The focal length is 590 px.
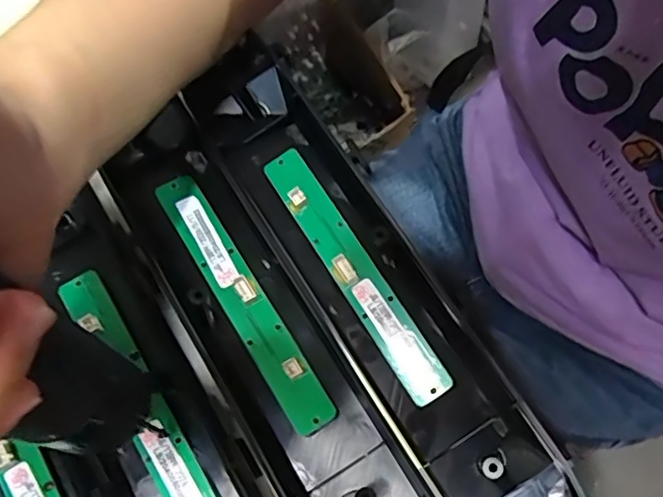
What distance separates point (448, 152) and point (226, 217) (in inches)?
10.23

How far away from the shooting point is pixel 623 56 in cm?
23.5

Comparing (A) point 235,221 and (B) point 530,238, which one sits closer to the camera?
(A) point 235,221

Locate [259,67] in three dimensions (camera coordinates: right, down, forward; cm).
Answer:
(-3.7, -9.3, 31.5)

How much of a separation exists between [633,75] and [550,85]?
4.6 centimetres

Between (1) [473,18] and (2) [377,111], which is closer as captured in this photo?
(2) [377,111]

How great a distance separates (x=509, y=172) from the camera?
1.322 ft

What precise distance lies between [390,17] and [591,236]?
834 mm

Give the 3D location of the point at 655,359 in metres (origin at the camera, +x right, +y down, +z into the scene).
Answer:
(0.215, 0.074, 0.371)

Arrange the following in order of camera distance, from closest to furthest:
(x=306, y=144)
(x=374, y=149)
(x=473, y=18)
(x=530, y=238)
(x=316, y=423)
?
(x=316, y=423), (x=306, y=144), (x=530, y=238), (x=374, y=149), (x=473, y=18)

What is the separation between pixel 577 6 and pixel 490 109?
206 mm

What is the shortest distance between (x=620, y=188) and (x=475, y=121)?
0.639 ft

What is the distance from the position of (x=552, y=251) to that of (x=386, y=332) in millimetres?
172

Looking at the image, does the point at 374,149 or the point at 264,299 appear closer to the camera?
the point at 264,299

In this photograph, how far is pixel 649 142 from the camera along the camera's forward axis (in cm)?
24.8

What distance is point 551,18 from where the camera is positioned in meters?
0.255

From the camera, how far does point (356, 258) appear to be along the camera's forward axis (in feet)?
0.894

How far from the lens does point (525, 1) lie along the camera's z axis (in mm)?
267

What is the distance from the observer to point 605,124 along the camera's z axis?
267mm

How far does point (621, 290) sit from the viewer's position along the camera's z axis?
0.343 meters

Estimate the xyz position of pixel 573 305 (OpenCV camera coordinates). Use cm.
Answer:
(16.1, 3.8, 37.6)

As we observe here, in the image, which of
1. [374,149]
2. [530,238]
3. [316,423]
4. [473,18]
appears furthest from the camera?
[473,18]

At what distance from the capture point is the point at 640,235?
0.282 m
